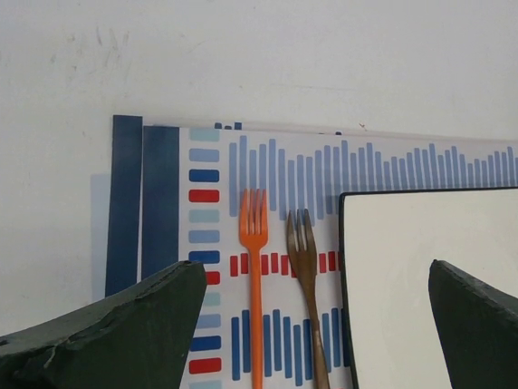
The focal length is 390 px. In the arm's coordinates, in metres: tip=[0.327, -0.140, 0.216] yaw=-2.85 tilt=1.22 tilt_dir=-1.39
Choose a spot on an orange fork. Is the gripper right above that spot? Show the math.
Orange fork: pixel (254, 290)
Going straight down, the gripper lands at: (255, 312)
Error right in the image ≈ -0.002 m
Error up in the image ≈ 0.016 m
Image right, in the arm's axes = (cos(yaw), sin(yaw)) = (cos(-2.85), sin(-2.85)) = (-0.958, -0.287)
Image up, in the arm's axes = (-sin(yaw), cos(yaw)) = (0.287, -0.958)
Move = error right · image right + error up · image up = -0.002 · (-0.958, -0.287) + 0.016 · (0.287, -0.958) = (0.007, -0.015) m
New position = tip + move = (0.327, -0.140) + (0.007, -0.015) = (0.334, -0.155) m
Distance to move = √(0.007² + (-0.015)²) = 0.017 m
Lined up (within 0.02 m)? 0.017 < 0.02, so yes
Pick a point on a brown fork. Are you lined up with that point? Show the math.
Brown fork: pixel (309, 300)
Going straight down, the gripper lands at: (255, 312)
Error right in the image ≈ 0.044 m
Error up in the image ≈ 0.011 m
Image right, in the arm's axes = (cos(yaw), sin(yaw)) = (cos(-2.85), sin(-2.85)) = (-0.958, -0.287)
Image up, in the arm's axes = (-sin(yaw), cos(yaw)) = (0.287, -0.958)
Move = error right · image right + error up · image up = 0.044 · (-0.958, -0.287) + 0.011 · (0.287, -0.958) = (-0.039, -0.023) m
New position = tip + move = (0.327, -0.140) + (-0.039, -0.023) = (0.288, -0.163) m
Distance to move = √((-0.039)² + (-0.023)²) = 0.045 m
Lined up (within 0.02 m)? 0.045 ≥ 0.02, so no
